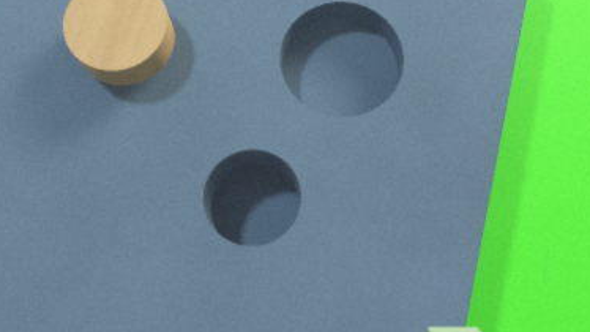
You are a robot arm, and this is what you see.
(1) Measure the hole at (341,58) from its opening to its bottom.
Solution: roughly 8 mm
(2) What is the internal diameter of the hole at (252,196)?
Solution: roughly 21 mm
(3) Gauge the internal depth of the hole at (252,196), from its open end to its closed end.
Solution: roughly 13 mm
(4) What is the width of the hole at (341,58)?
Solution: roughly 28 mm
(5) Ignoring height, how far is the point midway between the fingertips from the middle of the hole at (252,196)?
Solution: roughly 34 mm
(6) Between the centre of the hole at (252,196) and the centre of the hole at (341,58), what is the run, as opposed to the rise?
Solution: roughly 38 mm
